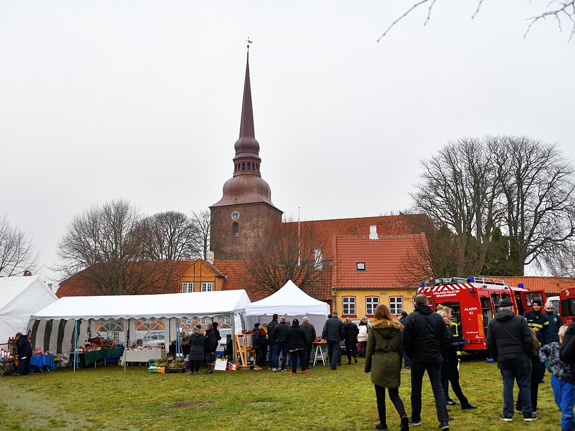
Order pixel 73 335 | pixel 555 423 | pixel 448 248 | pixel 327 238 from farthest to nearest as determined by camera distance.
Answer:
pixel 327 238, pixel 448 248, pixel 73 335, pixel 555 423

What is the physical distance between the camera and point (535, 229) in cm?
3344

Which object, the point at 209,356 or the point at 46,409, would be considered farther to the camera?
the point at 209,356

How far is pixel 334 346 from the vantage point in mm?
15270

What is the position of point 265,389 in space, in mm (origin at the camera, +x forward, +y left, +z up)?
(11416, 467, -3769)

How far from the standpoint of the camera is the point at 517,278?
32.2m

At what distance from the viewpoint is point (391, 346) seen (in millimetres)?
6745

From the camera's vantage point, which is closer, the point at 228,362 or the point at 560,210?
the point at 228,362

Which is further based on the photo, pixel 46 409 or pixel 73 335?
pixel 73 335

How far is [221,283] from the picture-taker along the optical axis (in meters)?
39.7

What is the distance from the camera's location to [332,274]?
32.1m

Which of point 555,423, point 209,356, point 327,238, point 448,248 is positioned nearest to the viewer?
point 555,423

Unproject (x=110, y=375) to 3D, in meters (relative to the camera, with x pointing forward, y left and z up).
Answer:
(15.32, 5.16, -4.67)

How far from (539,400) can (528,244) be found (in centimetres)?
2716

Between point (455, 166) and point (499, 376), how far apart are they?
79.5 feet

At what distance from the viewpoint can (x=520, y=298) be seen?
18.8 meters

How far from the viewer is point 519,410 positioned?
7.62m

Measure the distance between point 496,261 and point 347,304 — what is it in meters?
9.62

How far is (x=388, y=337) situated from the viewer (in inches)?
266

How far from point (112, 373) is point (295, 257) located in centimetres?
1566

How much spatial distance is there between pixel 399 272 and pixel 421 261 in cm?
231

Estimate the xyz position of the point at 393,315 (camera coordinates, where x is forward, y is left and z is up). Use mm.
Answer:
(7196, -1433, -1358)

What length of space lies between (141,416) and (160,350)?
369 inches
